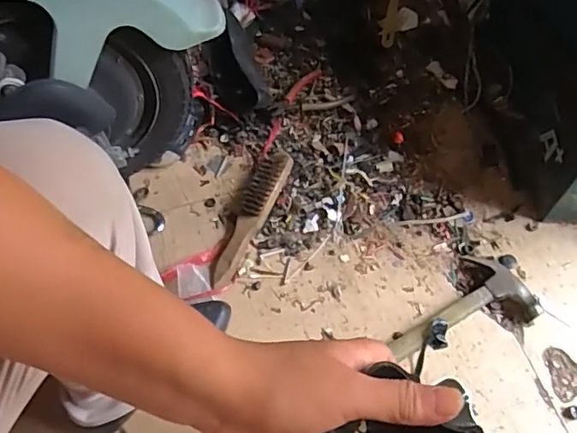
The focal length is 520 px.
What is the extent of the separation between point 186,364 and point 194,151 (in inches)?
27.05

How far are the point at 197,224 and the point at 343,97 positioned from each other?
0.356 m

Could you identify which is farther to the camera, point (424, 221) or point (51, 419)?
point (424, 221)

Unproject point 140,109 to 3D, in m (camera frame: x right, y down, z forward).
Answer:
(-0.206, -0.150, 0.727)

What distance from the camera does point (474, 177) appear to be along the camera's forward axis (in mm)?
871

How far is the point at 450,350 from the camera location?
28.94 inches

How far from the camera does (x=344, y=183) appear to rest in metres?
0.855

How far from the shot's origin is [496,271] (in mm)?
762

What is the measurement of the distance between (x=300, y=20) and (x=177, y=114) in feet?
1.404

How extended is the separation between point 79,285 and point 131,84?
0.487 metres

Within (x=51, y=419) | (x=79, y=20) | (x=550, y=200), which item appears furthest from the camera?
(x=550, y=200)

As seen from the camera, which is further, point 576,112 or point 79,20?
point 576,112

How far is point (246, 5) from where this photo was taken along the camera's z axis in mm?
1047

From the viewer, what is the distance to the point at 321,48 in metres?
1.033

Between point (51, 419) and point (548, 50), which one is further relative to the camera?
point (548, 50)

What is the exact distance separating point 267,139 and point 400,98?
258mm

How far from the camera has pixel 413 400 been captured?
0.270 meters

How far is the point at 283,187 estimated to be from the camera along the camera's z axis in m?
0.860

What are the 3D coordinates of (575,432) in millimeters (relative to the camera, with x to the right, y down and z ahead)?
(376, 283, 680)

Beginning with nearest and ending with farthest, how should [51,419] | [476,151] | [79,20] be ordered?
[79,20] < [51,419] < [476,151]

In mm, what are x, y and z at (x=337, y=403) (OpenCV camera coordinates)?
(25, 94, 262)

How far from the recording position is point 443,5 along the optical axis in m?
1.027

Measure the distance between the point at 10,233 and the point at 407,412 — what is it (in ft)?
0.733
